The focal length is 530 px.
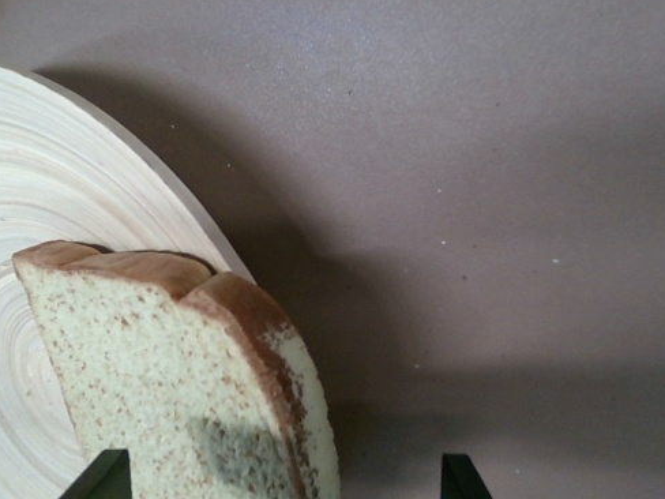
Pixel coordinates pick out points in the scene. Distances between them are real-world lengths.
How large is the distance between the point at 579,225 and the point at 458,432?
83 millimetres

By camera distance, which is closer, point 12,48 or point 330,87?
point 330,87

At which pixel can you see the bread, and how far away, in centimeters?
[179, 400], 16.2 centimeters

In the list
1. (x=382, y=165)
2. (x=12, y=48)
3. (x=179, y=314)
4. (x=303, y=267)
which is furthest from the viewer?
(x=12, y=48)

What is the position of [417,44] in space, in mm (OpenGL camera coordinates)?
(25, 61, -160)

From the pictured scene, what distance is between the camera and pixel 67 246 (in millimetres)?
199

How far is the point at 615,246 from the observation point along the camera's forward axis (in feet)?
0.499

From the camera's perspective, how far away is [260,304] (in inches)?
5.70

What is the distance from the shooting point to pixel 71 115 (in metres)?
0.171

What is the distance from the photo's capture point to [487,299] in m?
0.170

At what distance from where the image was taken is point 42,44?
21.5 centimetres

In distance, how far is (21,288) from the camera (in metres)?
0.239

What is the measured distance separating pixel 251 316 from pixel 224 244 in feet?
0.111

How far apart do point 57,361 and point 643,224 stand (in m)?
0.209

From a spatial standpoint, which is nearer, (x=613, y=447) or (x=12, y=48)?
(x=613, y=447)

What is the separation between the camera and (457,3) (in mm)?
153

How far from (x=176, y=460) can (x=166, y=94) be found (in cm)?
13.1

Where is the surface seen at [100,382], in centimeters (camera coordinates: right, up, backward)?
(-8.5, -4.8, -18.8)
